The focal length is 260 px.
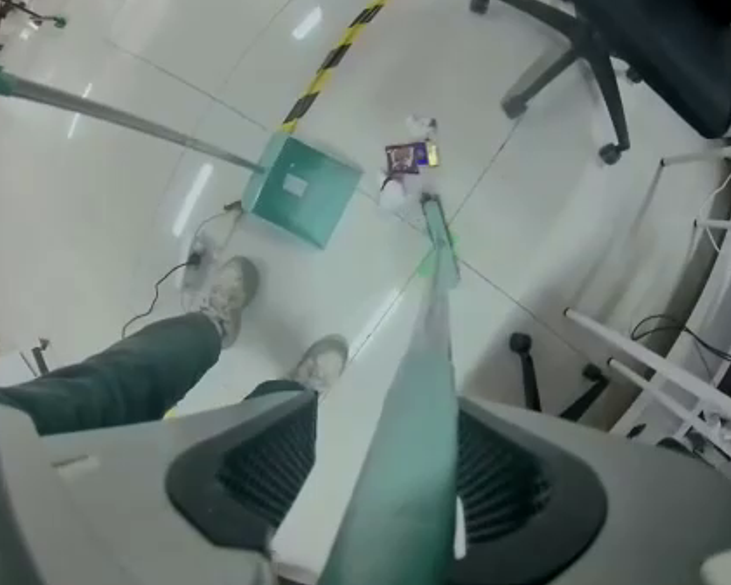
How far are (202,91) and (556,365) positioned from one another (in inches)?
58.53

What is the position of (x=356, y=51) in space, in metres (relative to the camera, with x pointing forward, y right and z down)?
(0.569, -0.036, -0.677)

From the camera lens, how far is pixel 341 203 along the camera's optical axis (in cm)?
68.6

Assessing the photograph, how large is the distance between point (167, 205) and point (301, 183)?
1.538 feet

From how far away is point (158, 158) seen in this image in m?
0.679

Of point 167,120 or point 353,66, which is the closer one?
point 353,66

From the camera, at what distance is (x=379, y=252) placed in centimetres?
71.6

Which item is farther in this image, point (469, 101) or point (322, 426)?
point (322, 426)

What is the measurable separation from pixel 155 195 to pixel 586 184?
138.7 centimetres

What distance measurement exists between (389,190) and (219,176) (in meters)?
0.506

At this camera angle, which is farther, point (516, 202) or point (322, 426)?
point (322, 426)

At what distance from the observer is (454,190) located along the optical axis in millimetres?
658

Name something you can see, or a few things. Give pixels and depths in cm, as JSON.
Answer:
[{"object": "trash", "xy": [407, 158], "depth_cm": 62.5}]

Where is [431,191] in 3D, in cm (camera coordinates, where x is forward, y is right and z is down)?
(66.3, 17.8, -27.3)

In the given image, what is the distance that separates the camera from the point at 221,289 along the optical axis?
70.2 cm

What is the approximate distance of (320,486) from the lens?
979mm

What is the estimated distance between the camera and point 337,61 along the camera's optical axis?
1.906 ft

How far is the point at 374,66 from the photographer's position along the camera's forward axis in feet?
1.903
